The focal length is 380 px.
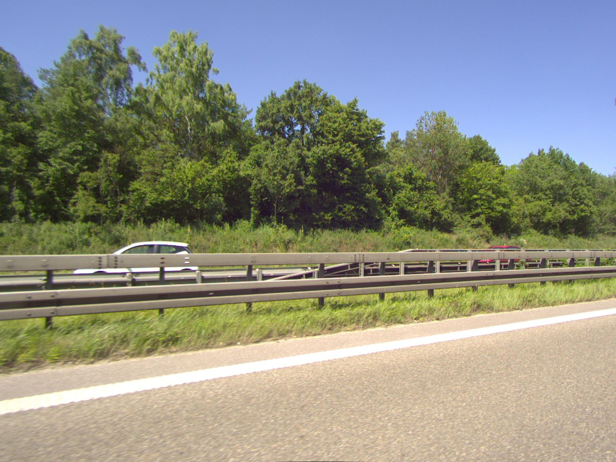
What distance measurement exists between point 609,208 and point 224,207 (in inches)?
2503

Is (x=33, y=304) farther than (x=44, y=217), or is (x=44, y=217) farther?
(x=44, y=217)

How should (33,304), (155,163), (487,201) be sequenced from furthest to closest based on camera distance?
(487,201), (155,163), (33,304)

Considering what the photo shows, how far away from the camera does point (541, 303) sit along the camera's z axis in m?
8.12

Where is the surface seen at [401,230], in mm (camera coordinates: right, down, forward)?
(9609, -38, 38587)

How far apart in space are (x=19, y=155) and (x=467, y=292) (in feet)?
94.1

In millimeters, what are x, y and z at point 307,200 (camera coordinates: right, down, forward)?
(-4, -2792, 35550)

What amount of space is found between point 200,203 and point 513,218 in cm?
3868

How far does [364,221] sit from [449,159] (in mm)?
17146

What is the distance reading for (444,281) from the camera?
7590 millimetres

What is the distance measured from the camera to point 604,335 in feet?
18.3

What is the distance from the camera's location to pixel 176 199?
98.1 ft

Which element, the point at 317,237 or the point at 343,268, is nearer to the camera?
the point at 343,268

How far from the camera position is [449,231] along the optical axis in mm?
44026

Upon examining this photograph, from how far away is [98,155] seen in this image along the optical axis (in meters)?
31.9

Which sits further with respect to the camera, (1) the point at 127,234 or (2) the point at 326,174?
(2) the point at 326,174

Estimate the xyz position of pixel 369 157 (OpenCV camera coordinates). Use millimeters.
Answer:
(6474, -7466, 39831)

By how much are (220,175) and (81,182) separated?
34.8 feet

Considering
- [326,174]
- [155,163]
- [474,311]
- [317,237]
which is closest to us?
[474,311]

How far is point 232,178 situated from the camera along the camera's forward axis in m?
32.7

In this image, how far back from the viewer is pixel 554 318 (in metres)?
6.75

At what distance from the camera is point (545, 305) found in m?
7.83

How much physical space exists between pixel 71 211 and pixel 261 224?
1427 cm
